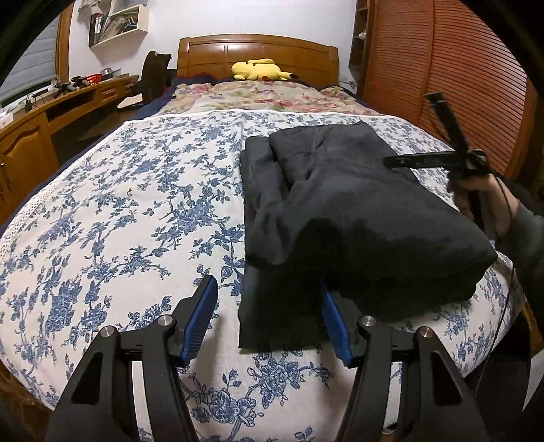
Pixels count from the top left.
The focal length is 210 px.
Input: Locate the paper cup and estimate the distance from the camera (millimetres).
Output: Not in this picture.
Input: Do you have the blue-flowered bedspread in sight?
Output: Yes.
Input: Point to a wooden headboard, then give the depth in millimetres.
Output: (x=258, y=54), 1309mm
